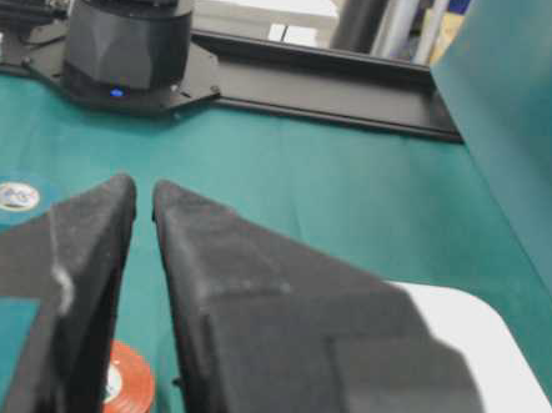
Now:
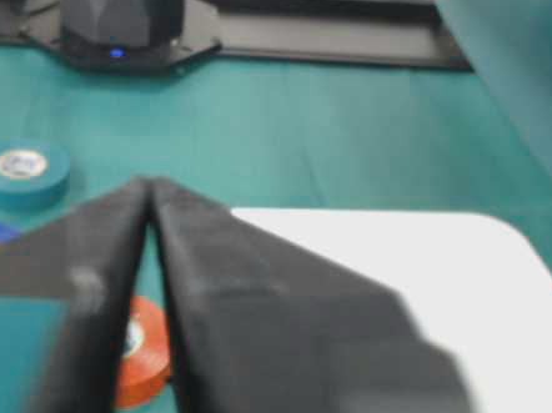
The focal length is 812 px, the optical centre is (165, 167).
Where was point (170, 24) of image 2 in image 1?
[172, 69]
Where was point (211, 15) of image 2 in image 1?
[212, 63]
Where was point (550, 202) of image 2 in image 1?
[529, 281]
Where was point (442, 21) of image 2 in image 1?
[436, 90]
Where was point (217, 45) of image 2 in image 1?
[216, 94]
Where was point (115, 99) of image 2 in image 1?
[111, 138]
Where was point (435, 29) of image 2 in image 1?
[427, 96]
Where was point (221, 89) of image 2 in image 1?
[216, 138]
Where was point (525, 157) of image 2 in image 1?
[507, 234]
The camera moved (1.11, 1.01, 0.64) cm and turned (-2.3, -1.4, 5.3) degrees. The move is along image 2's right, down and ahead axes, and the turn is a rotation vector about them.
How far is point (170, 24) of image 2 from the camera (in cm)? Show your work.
Match in image 1: (172, 69)
Lens distortion: small
With the camera's turn undone = (172, 69) rotated by (2.3, 1.4, -5.3) degrees = (181, 35)
Parallax in x = 181 − 170 = 11 px
Pixels from centre = 181 − 165 = 16 px
Depth = (focal length × move right − pixels from centre × move ahead) ÷ parallax = (812 × 1.11 − 16 × 0.64) ÷ 11 = (901.32 − 10.24) ÷ 11 = 891.08 ÷ 11 = 81.0 cm
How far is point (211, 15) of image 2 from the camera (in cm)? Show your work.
Match in image 1: (212, 63)
Lens distortion: small
With the camera's turn undone = (212, 63) rotated by (2.3, 1.4, -5.3) degrees = (221, 25)
Parallax in x = 221 − 211 = 10 px
Pixels from centre = 221 − 165 = 56 px
Depth = (focal length × move right − pixels from centre × move ahead) ÷ parallax = (812 × 1.11 − 56 × 0.64) ÷ 10 = (901.32 − 35.84) ÷ 10 = 865.48 ÷ 10 = 86.5 cm
